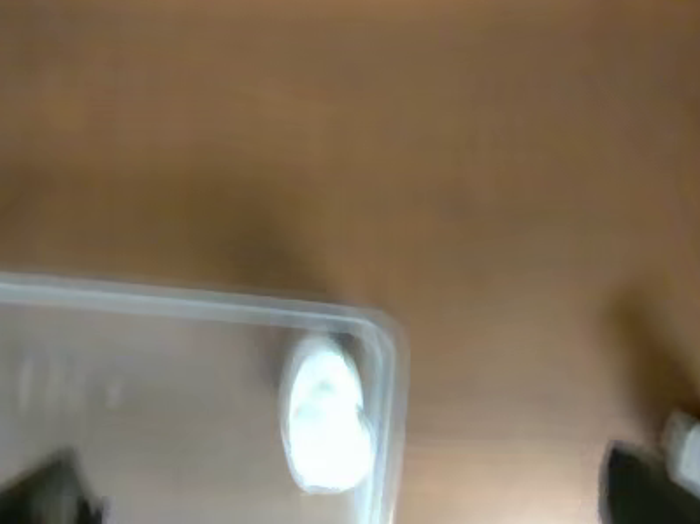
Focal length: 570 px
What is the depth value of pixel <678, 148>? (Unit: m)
About 0.366 meters.

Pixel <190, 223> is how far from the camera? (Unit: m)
That's 0.350 meters.

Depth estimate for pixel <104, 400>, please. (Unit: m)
0.345 meters or so.

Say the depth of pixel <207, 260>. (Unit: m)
Pixel <207, 260> sits about 0.350 meters away.

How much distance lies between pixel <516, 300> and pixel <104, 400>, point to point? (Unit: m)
About 0.264 meters.

